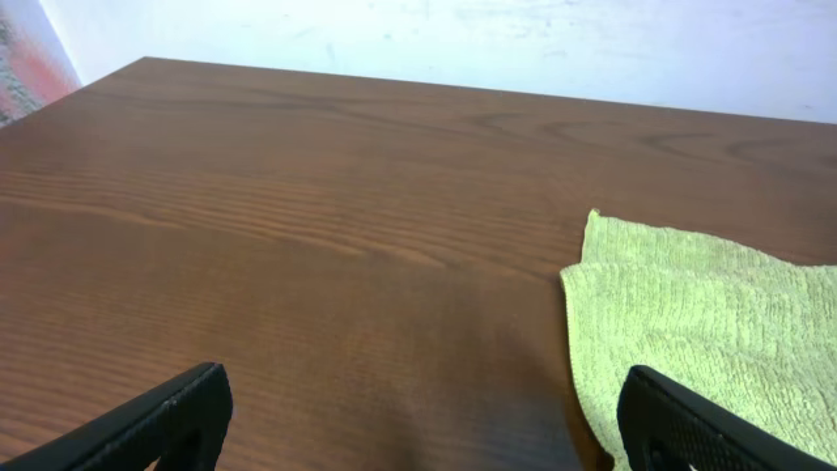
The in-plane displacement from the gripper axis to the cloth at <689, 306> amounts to 18.7 centimetres right and 10.2 centimetres down.
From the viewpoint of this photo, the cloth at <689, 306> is 29.5 centimetres away.
